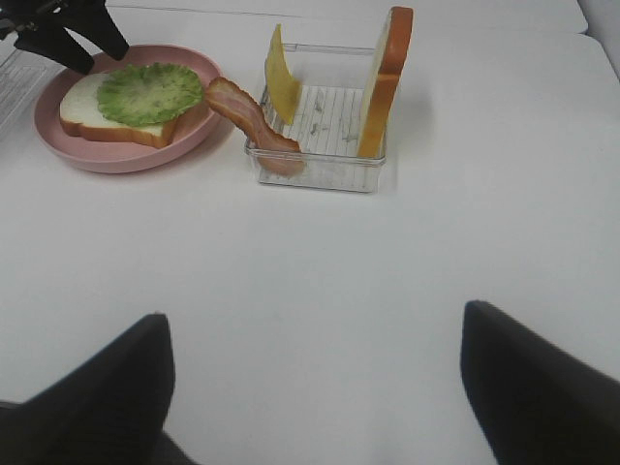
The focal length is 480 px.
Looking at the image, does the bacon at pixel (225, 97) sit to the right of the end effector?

no

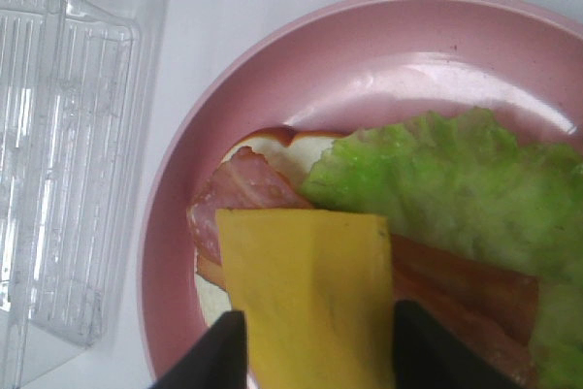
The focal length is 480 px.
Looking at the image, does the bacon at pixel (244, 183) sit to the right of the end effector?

no

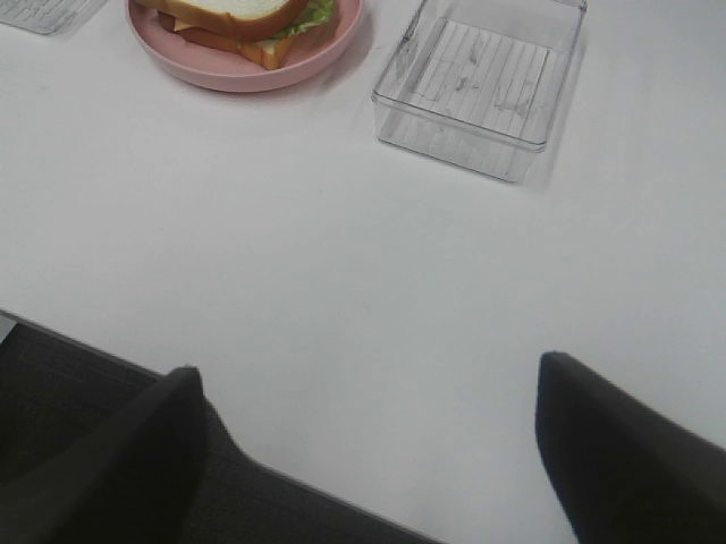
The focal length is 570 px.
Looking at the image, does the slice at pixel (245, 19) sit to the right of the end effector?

no

